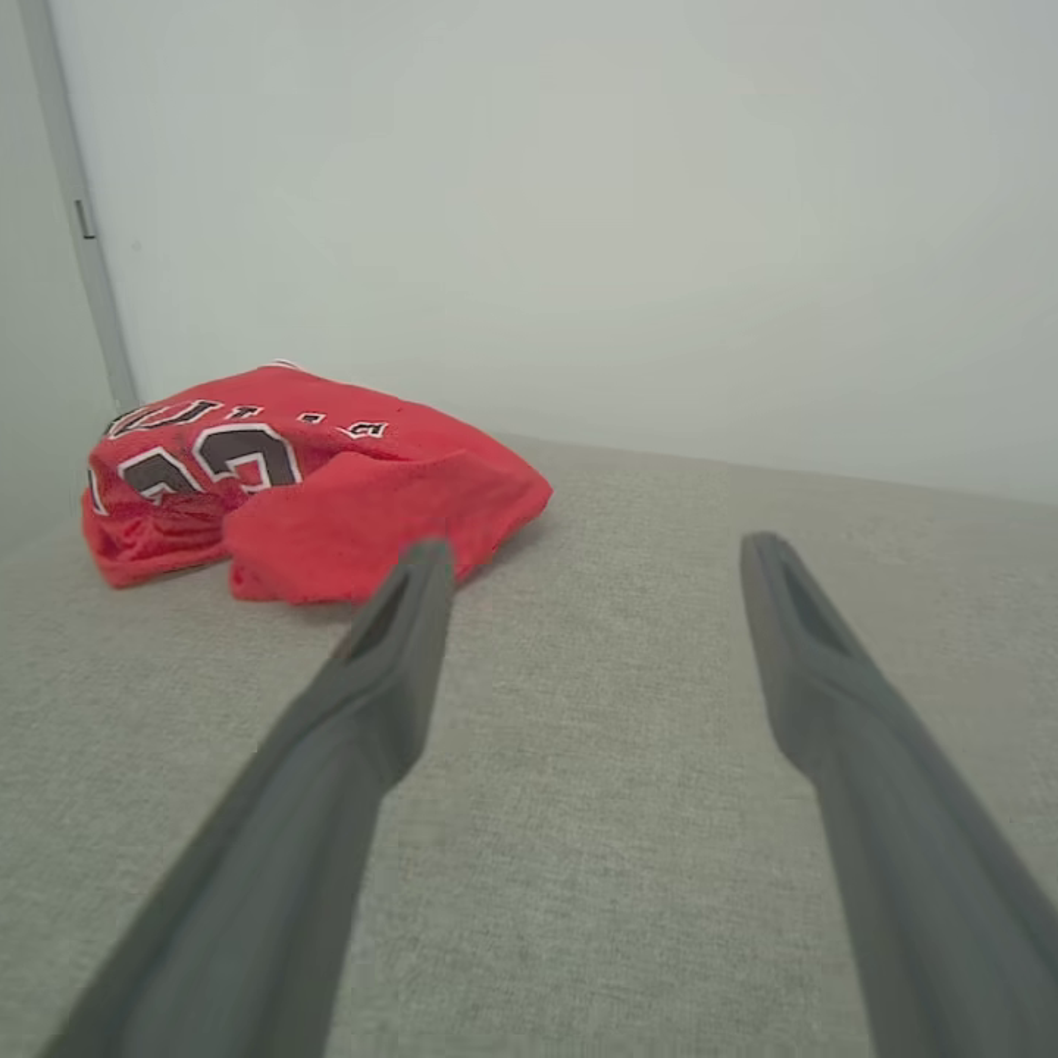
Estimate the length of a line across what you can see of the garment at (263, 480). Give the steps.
Real size ≈ 21.6 cm
Opposite edges: (89, 469), (548, 498)
Size in the image = √((548 - 89)² + (498 - 469)²) = 460 px
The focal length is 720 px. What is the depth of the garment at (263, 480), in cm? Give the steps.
Depth = focal length · real size / size in the image = 720 · 21.6 / 460 = 33.8 cm
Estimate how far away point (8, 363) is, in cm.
63.2
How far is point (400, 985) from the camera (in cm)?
19.7
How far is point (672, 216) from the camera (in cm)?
62.4
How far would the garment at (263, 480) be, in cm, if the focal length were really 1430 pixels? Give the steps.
Depth = focal length · real size / size in the image = 1430 · 21.6 / 460 = 67.1 cm
